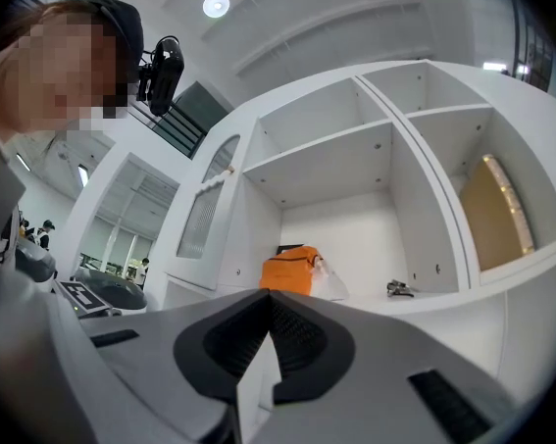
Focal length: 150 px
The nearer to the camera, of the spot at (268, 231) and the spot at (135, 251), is the spot at (268, 231).
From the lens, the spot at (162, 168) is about 58 in away.
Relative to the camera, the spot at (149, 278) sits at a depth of 43 in.
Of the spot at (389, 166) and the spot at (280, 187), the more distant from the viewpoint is the spot at (280, 187).
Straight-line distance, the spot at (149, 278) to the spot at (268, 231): 57 in.
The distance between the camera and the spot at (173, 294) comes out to 16 in.
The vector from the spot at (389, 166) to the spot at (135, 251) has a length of 263 in.
